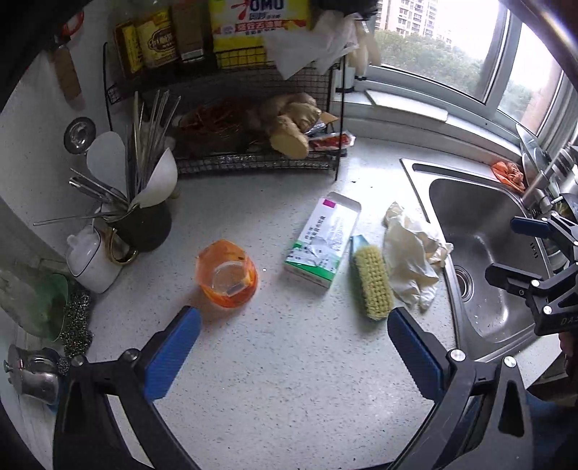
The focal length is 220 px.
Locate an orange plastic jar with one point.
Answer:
(226, 274)

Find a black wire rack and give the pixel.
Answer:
[253, 144]

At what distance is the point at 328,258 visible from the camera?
0.764 feet

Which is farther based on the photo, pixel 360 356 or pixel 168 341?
pixel 360 356

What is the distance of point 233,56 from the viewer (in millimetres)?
182

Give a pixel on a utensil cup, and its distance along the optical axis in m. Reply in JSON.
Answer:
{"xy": [145, 221], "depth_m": 0.227}

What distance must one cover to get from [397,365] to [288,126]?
30.8 centimetres

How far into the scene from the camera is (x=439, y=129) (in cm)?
34.8

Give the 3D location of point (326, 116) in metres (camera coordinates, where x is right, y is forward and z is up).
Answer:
(0.058, 0.326, 0.210)

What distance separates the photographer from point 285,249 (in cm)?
26.6

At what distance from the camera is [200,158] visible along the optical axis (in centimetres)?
29.1

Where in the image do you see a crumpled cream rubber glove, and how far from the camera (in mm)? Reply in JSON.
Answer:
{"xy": [412, 257], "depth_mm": 221}

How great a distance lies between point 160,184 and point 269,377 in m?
0.213

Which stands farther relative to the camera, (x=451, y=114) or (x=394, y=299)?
(x=451, y=114)

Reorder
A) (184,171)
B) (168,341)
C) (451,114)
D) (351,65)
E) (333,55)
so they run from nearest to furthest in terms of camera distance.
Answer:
(168,341) → (333,55) → (351,65) → (184,171) → (451,114)

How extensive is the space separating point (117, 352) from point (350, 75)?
0.583 metres

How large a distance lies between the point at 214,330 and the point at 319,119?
333mm

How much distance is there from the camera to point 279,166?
311 millimetres

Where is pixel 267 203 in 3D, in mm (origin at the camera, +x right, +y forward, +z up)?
(-34, 305, 55)

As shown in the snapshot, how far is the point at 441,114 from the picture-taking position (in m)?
0.339

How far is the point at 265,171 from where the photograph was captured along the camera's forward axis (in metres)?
0.339

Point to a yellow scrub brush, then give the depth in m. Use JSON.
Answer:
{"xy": [372, 284], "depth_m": 0.215}
